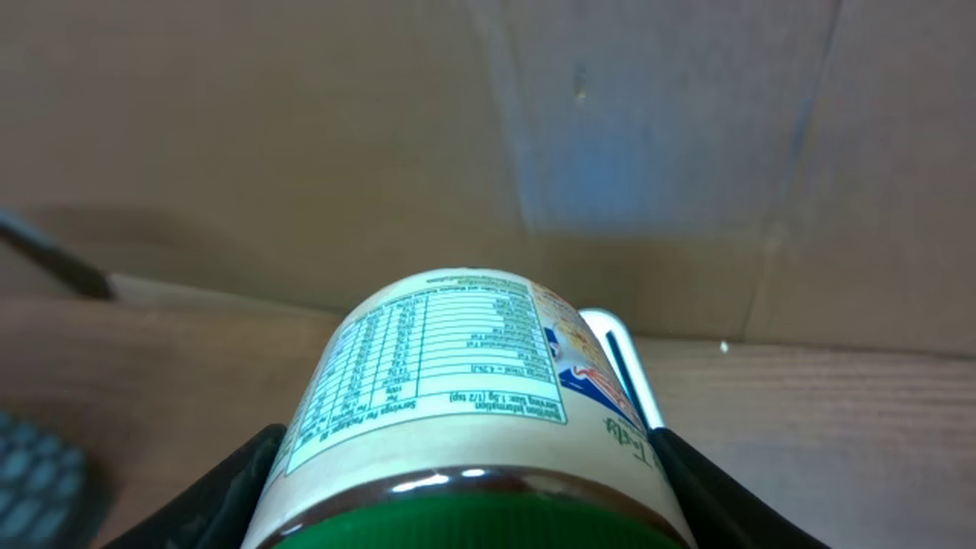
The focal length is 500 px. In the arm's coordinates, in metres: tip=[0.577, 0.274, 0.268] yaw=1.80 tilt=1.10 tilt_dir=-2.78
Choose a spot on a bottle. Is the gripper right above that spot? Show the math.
Bottle: pixel (465, 443)
Going straight down, the gripper lands at: (482, 454)
Offset right in the image ≈ 0.006 m (measured in the arm's xy plane; from this camera angle, the point appears left of the landing spot)
Offset up in the image ≈ -0.009 m (measured in the arm's xy plane; from this camera angle, the point appears above the landing spot)
Image right, in the arm's axes = (cos(yaw), sin(yaw)) = (cos(1.80), sin(1.80)) = (-0.227, 0.974)
Image up, in the arm's axes = (-sin(yaw), cos(yaw)) = (-0.974, -0.227)
Move = offset right × image right + offset up × image up = 0.006 × (-0.227, 0.974) + (-0.009) × (-0.974, -0.227) = (0.007, 0.008) m
Goal = tip + move = (0.577, 0.274) + (0.007, 0.008) = (0.584, 0.282) m
Length of the move = √(0.007² + 0.008²) = 0.011 m
Lined up (within 0.02 m)? 0.011 < 0.02, so yes
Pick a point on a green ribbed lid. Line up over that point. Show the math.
Green ribbed lid: pixel (465, 519)
Going straight down, the gripper lands at: (482, 454)
Offset right in the image ≈ 0.007 m (measured in the arm's xy plane; from this camera angle, the point appears left of the landing spot)
Offset up in the image ≈ -0.018 m
Image right, in the arm's axes = (cos(yaw), sin(yaw)) = (cos(1.80), sin(1.80)) = (-0.227, 0.974)
Image up, in the arm's axes = (-sin(yaw), cos(yaw)) = (-0.974, -0.227)
Move = offset right × image right + offset up × image up = 0.007 × (-0.227, 0.974) + (-0.018) × (-0.974, -0.227) = (0.016, 0.011) m
Goal = tip + move = (0.577, 0.274) + (0.016, 0.011) = (0.593, 0.285) m
Length of the move = √(0.016² + 0.011²) = 0.019 m
Already lined up (within 0.02 m)? 0.019 < 0.02, so yes
